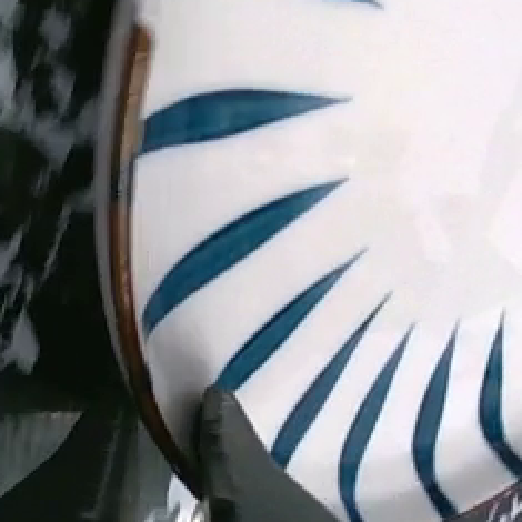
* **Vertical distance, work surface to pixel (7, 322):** 0.0cm.
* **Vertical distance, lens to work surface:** 10.7cm.
